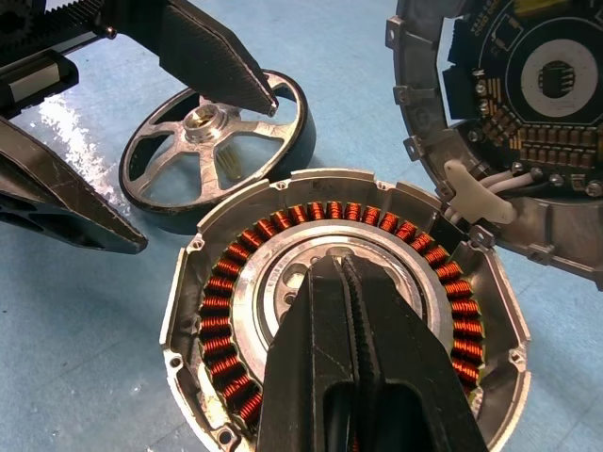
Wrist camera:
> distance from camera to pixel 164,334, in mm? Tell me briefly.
The distance from the camera to pixel 164,334 is 86 mm.
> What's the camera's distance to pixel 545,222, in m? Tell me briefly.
The distance between the lens and pixel 545,222 is 0.085 m.
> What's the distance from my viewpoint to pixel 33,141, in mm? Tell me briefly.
Pixel 33,141 lies at roughly 89 mm from the camera.
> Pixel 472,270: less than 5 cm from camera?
Nope.
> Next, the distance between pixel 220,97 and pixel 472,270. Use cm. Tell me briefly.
Between pixel 220,97 and pixel 472,270, the distance is 10.9 cm.
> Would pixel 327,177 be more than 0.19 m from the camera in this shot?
Nope.
